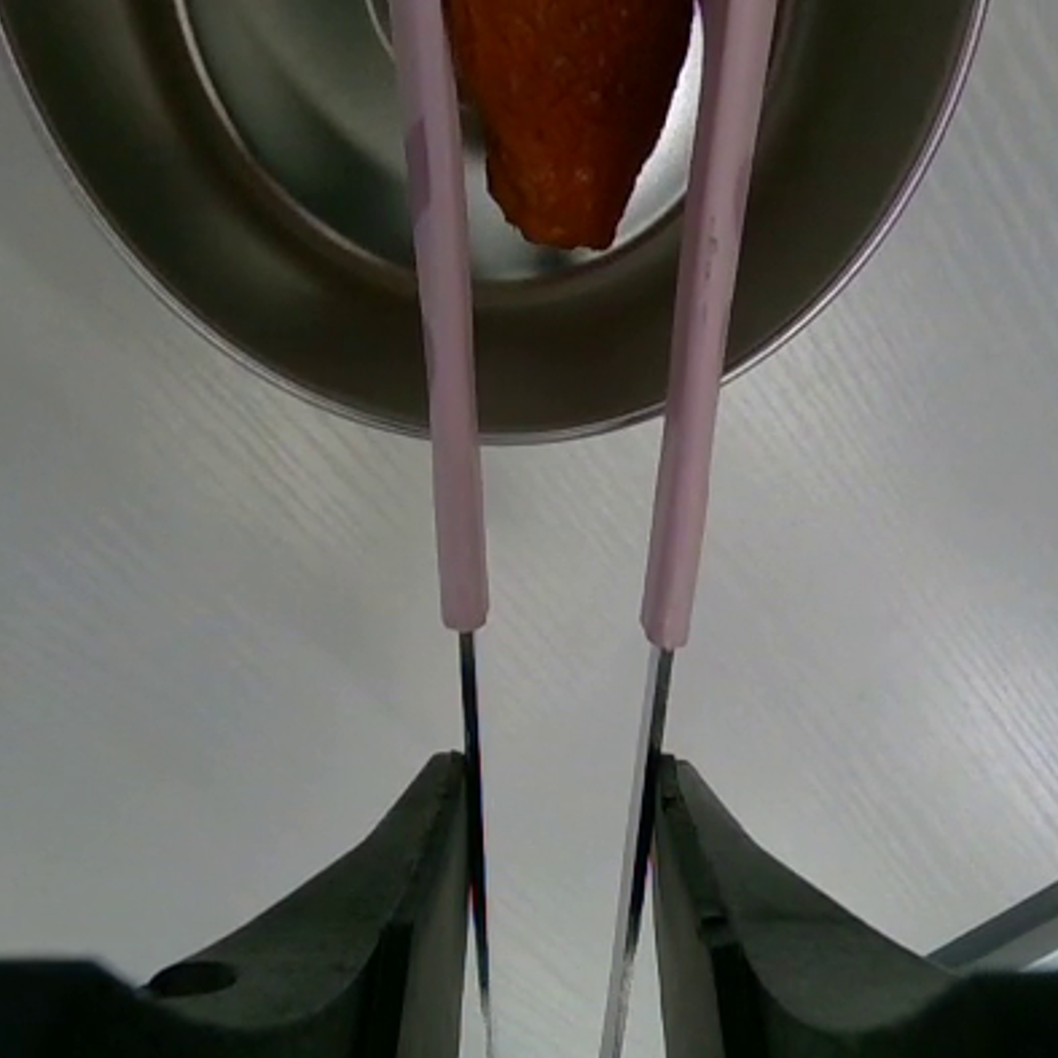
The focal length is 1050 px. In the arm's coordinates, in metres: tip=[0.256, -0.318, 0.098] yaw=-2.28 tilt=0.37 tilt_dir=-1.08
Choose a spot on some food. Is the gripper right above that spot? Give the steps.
Food: at (565, 73)
Going straight down, the gripper lands at: (518, 538)
Gap right in the picture ≈ 0.001 m
Gap up in the picture ≈ 0.088 m
Picture right, in the arm's axes = (cos(yaw), sin(yaw)) = (cos(-2.28), sin(-2.28)) = (-0.651, -0.759)
Picture up, in the arm's axes = (-sin(yaw), cos(yaw)) = (0.759, -0.651)
Move = gap right × picture right + gap up × picture up = 0.001 × (-0.651, -0.759) + 0.088 × (0.759, -0.651) = (0.066, -0.058) m
New position = tip + move = (0.256, -0.318) + (0.066, -0.058) = (0.322, -0.376) m
Distance to move = √(0.066² + (-0.058)²) = 0.088 m
Lined up (within 0.02 m)? 0.088 ≥ 0.02, so no
